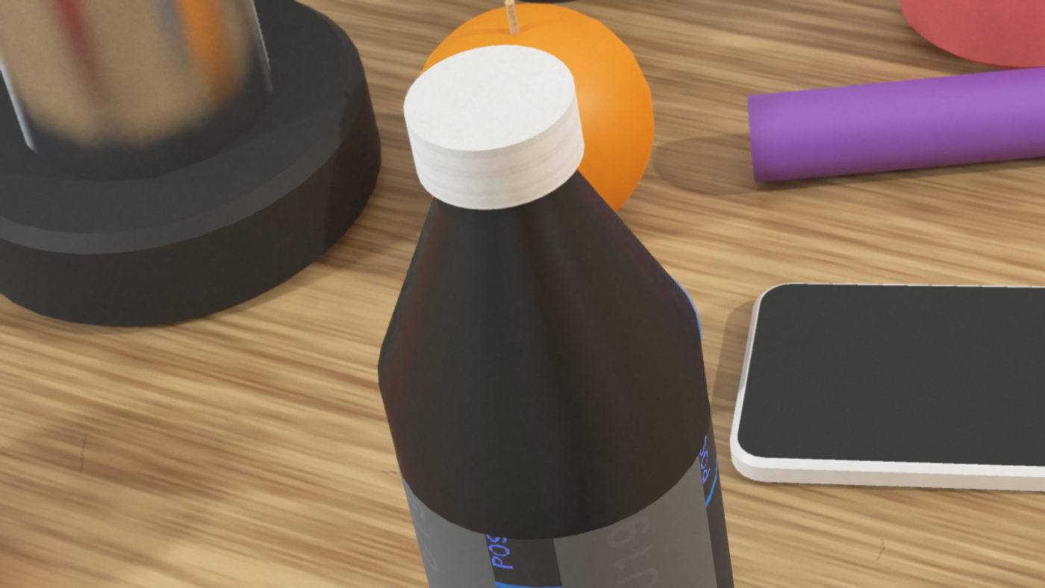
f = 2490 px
Can you tell how much farther the camera is from the point at 197,49 than from the bottle at pixel 542,356? Measure in inches.

9.6 inches

Farther one, the point at 545,171 or the point at 717,413?

the point at 717,413

Is the point at 636,396 farther from the camera than the point at 1006,458, or is it the other way around?

the point at 1006,458

distance from camera to the point at 377,417? Measure in inches.

26.2 inches

Distance of the point at 315,212 from the lens? Measure in inches.

27.8 inches

Judging from the image, how far is the point at 717,413 from the bottle at pixel 542,356? Measure in inches.

8.4 inches

